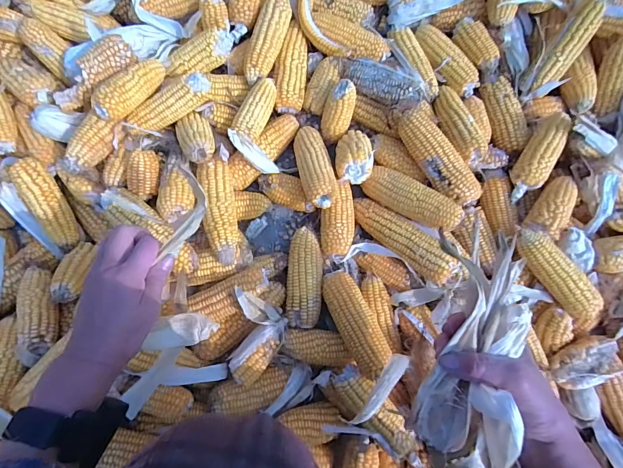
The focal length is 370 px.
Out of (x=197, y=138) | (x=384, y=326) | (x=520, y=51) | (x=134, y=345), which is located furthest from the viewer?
(x=520, y=51)

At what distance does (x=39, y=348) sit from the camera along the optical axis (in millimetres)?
455

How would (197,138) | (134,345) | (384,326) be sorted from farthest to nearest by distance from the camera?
1. (384,326)
2. (197,138)
3. (134,345)

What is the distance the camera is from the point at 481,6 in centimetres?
61.5

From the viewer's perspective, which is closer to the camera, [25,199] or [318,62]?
[25,199]

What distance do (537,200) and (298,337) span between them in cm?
40.3

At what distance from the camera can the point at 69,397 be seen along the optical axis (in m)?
0.31

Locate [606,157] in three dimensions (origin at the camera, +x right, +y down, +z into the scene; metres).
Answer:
(0.440, -0.115, 0.551)

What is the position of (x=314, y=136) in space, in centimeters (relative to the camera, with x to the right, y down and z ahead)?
(0.4, -15.1, 56.8)

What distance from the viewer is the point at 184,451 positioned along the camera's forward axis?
0.606 ft

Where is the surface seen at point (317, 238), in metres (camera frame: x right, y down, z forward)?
(0.010, 0.006, 0.559)

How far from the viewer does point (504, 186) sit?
57.1 centimetres

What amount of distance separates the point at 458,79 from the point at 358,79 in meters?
0.17

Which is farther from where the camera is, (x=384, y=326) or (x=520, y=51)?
(x=520, y=51)

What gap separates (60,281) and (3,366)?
0.11 meters

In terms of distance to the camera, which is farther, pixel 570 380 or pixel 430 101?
pixel 430 101

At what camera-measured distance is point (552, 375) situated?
0.50m

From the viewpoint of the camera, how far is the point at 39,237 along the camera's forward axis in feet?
1.71

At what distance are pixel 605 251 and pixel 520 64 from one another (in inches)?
12.41

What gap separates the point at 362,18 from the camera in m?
0.62

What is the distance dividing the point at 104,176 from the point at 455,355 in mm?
493

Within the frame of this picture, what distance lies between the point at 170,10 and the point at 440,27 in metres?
0.45

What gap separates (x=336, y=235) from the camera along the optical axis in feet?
1.77
